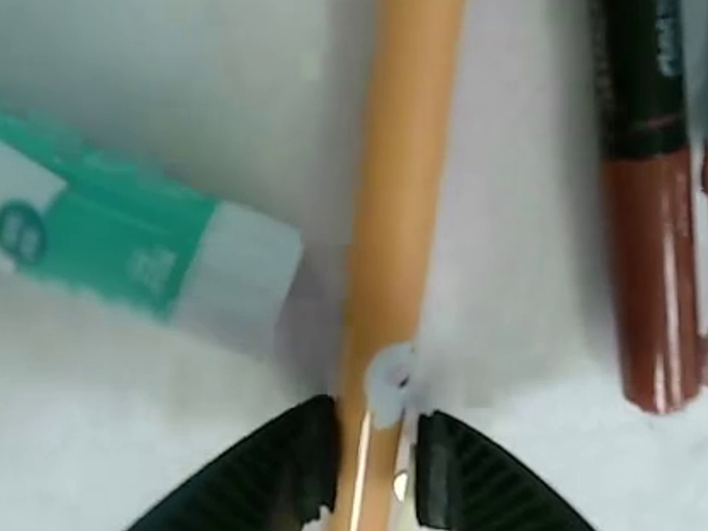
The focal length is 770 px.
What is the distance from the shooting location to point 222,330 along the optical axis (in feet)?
0.383

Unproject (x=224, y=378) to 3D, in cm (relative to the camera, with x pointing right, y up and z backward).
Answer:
(-2.3, -2.0, -14.0)

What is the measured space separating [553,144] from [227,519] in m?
0.077

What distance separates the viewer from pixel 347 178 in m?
0.130

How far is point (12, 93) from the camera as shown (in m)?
0.125

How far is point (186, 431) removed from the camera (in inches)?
5.62

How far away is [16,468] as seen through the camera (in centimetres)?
14.6

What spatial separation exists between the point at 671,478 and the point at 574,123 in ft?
0.234

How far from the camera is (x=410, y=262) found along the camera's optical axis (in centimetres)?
12.6

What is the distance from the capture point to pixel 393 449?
0.429 feet

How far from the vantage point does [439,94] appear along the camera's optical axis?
118 mm

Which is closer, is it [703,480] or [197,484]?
[197,484]

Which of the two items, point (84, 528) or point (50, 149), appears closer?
point (50, 149)

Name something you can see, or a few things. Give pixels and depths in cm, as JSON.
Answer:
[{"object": "brown pen", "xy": [647, 145], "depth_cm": 11.8}, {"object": "orange pen", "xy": [408, 145], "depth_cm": 11.9}, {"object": "glue stick", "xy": [58, 214], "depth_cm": 11.1}]

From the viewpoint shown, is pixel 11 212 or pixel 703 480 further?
pixel 703 480

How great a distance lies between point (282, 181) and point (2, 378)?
0.202 ft

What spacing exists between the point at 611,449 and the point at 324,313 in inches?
2.37

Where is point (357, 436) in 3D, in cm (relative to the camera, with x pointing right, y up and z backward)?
(0.1, -2.9, -12.9)
